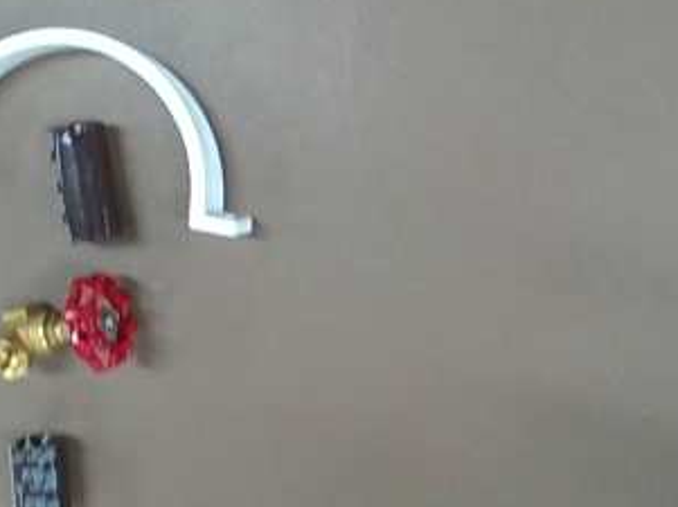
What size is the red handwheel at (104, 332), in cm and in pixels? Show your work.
Actual span ≈ 4.8 cm
Edge pixels: (93, 276), (111, 367)
Apparent span = √((111 - 93)² + (367 - 276)²) = 93 px
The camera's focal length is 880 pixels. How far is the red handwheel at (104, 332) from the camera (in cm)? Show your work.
Distance from the camera = focal length × actual span / apparent span = 880 × 4.8 / 93 = 45.4 cm
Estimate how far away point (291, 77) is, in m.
0.45
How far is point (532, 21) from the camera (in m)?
0.43
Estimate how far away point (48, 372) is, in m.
0.49
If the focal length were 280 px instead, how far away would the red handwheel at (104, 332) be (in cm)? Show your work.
Distance from the camera = focal length × actual span / apparent span = 280 × 4.8 / 93 = 14.5 cm
